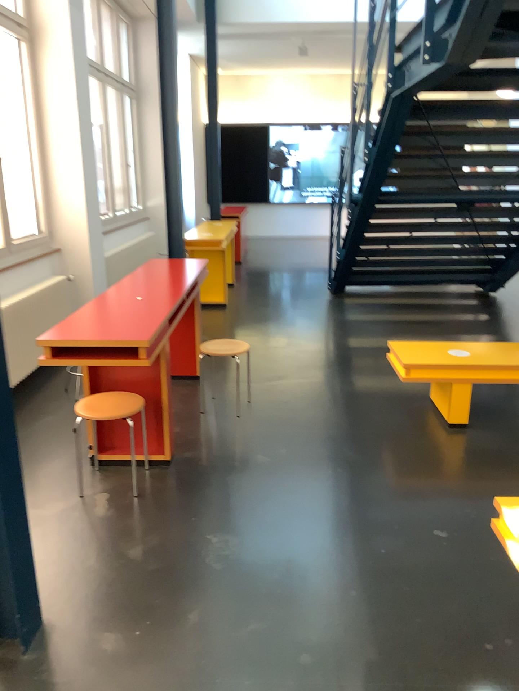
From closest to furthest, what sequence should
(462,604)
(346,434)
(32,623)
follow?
(32,623), (462,604), (346,434)

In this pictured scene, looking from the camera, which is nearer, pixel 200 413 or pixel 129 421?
pixel 129 421

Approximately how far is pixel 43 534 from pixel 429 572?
1.71 metres

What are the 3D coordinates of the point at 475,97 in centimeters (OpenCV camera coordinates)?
(158, -176, 419)

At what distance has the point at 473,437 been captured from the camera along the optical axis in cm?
363

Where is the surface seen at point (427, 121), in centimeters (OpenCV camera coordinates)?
(134, -172, 457)

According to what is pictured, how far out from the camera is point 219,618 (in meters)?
2.13

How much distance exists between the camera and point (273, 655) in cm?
197

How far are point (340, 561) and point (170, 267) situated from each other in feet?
8.33

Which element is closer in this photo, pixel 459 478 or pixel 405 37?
pixel 459 478

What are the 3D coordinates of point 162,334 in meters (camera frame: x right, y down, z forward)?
(-0.46, -0.02, 2.72)

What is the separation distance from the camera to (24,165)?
4.61 m

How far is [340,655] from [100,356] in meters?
1.53

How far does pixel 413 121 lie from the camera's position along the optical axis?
461cm

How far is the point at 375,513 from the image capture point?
9.16 feet

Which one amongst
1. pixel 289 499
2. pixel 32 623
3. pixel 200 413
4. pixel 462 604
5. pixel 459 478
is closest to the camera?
pixel 32 623

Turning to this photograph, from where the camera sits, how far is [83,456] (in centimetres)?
334

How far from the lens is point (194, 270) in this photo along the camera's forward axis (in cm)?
424

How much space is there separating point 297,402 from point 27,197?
2.76 m

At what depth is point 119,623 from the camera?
83.3 inches

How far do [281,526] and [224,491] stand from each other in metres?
0.42

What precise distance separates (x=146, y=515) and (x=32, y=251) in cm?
287
